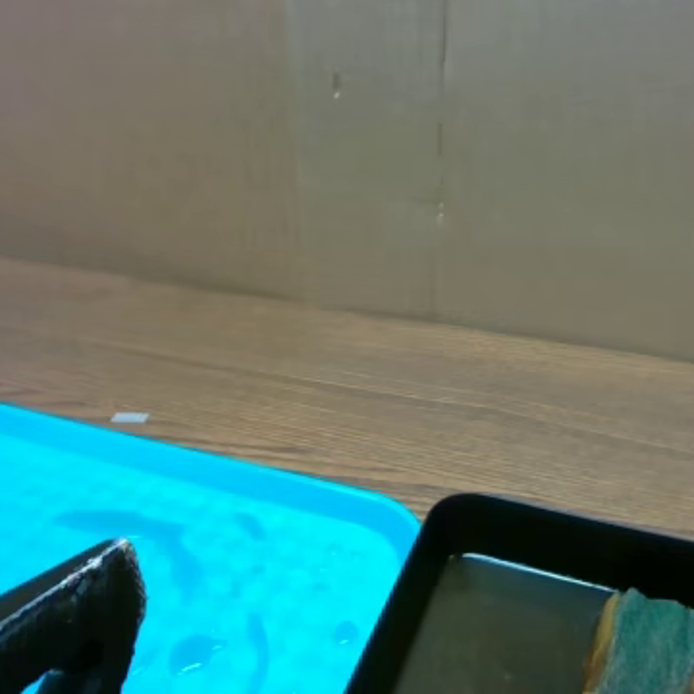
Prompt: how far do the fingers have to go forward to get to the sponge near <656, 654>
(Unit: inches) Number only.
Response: 4.5

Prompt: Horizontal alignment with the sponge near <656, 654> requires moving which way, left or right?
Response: right

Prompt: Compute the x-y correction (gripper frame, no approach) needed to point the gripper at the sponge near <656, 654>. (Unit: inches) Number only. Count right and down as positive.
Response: [3.6, 6.3]

